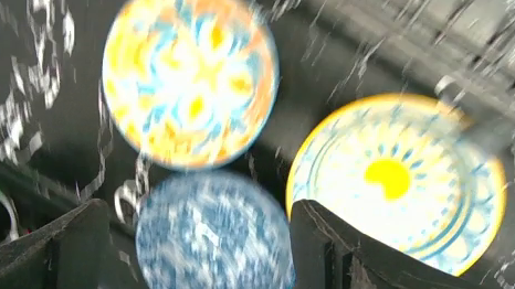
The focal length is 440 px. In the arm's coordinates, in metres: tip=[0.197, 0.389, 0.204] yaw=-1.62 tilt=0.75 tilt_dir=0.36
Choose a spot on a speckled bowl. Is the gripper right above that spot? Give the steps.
Speckled bowl: pixel (213, 237)
Going straight down, the gripper lands at: (294, 133)
Error right in the image ≈ -0.060 m
Error up in the image ≈ -0.086 m
Image right, in the arm's axes = (cos(yaw), sin(yaw)) = (cos(-1.62), sin(-1.62)) = (-0.049, -0.999)
Image up, in the arm's axes = (-sin(yaw), cos(yaw)) = (0.999, -0.049)
Move = error right × image right + error up × image up = -0.060 × (-0.049, -0.999) + (-0.086) × (0.999, -0.049) = (-0.083, 0.064) m
Goal = tip + move = (0.197, 0.389) + (-0.083, 0.064) = (0.114, 0.453) m
Distance to move = √((-0.083)² + 0.064²) = 0.105 m
Lined up (within 0.02 m)? 0.105 ≥ 0.02, so no
